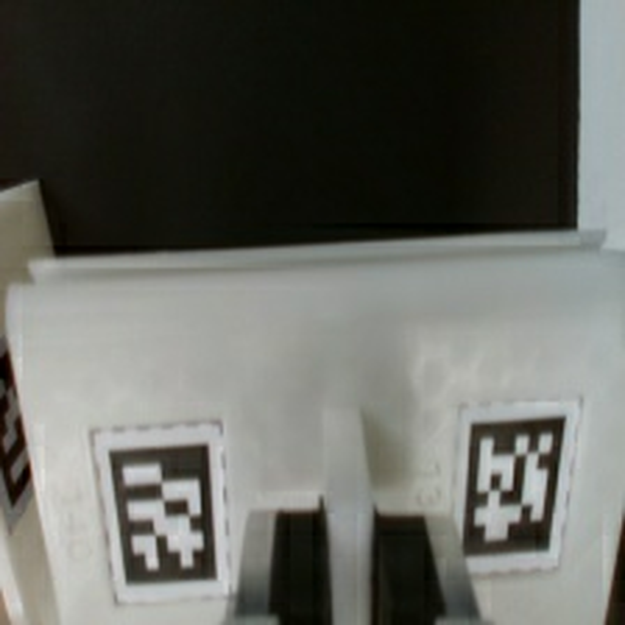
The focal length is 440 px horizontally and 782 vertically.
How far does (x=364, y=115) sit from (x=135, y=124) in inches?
2.75

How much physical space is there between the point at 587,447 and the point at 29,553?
152mm

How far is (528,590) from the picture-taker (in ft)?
0.415

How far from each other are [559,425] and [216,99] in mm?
110

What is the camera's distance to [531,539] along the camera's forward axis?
0.123 metres

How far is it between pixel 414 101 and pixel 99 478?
0.357 feet

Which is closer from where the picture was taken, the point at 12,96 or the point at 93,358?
the point at 93,358

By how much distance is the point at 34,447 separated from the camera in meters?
0.112

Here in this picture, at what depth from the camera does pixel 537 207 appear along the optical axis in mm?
147

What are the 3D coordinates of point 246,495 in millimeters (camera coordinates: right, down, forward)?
(-19, 28, 117)

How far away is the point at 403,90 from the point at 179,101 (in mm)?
68

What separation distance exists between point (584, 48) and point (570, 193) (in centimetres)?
2.6

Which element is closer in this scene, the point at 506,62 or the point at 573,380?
the point at 573,380

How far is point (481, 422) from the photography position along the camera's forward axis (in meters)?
0.115

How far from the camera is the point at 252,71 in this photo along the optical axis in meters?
0.133

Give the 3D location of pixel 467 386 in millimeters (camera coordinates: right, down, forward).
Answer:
(38, 11, 113)

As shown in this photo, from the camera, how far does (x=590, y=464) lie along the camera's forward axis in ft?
0.390

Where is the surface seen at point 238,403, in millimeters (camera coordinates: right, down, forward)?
(-20, 14, 112)

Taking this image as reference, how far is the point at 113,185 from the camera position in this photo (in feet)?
0.449

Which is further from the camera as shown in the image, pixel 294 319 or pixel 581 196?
pixel 581 196

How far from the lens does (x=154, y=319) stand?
0.349 feet
